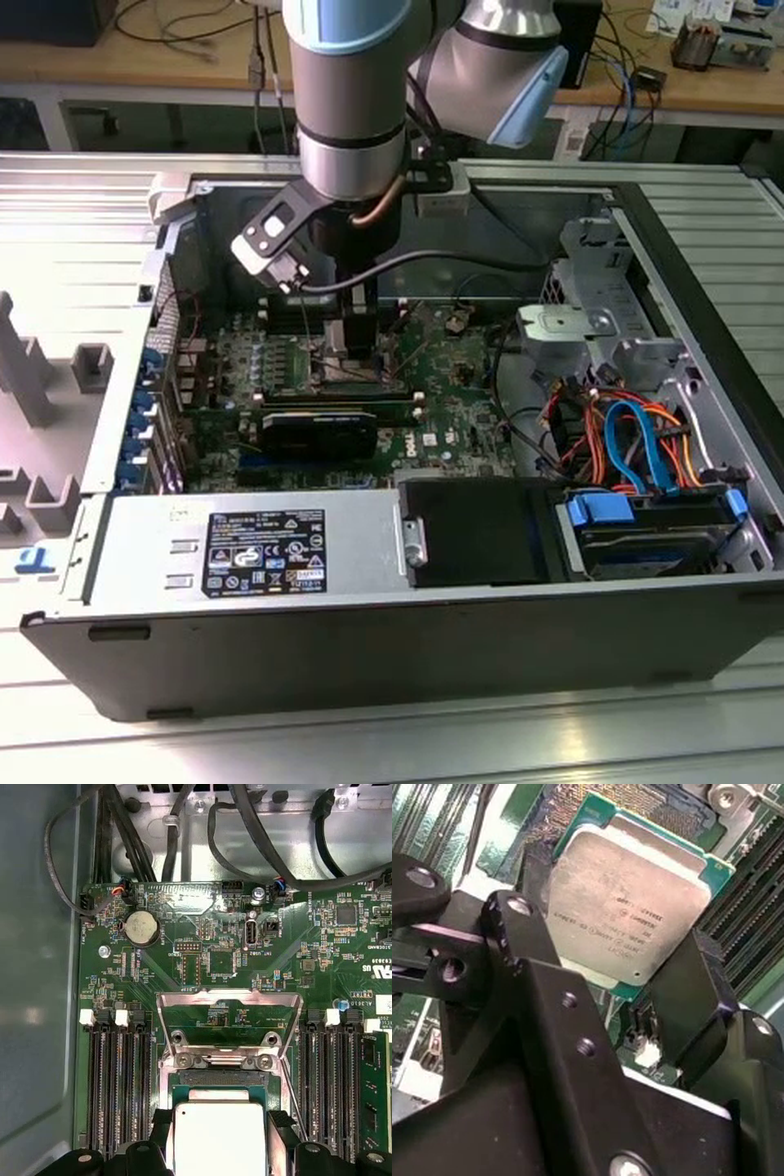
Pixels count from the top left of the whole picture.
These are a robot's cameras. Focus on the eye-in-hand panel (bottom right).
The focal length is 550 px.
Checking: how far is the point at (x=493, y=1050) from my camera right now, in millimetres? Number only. 96
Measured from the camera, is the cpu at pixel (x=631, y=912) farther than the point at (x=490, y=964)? yes
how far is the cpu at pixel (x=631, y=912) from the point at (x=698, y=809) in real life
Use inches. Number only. 1.8
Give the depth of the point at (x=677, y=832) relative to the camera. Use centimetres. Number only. 17.1
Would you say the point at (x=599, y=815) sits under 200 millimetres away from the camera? yes
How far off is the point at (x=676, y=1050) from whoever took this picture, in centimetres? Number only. 13.9
